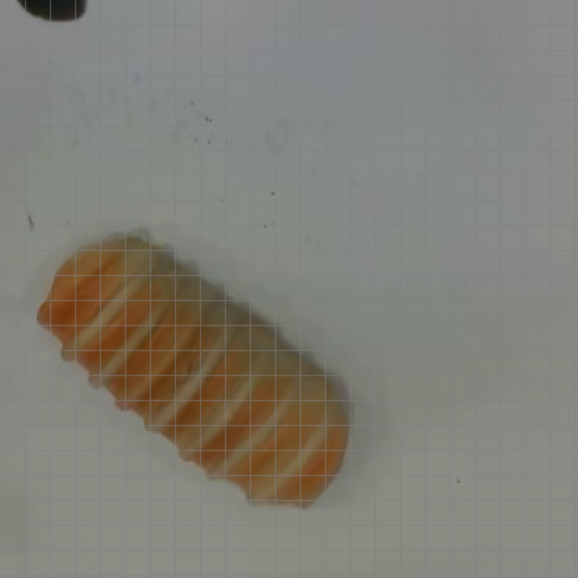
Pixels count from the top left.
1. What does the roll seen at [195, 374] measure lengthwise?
about 5.7 inches
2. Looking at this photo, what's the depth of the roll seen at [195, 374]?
about 16.2 inches
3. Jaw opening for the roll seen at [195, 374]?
about 2.5 inches
